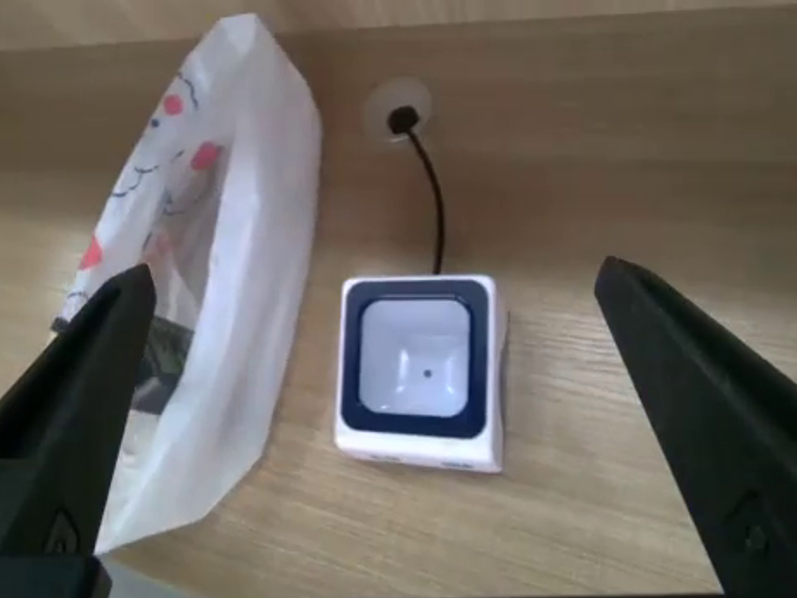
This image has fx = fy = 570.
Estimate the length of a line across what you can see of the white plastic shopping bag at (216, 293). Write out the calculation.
Real span ≈ 16.0 cm
Edges: (82, 263), (298, 312)
Apparent span = √((298 - 82)² + (312 - 263)²) = 221 px
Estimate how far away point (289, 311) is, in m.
0.43
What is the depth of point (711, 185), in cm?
35.8
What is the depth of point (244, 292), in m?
0.38
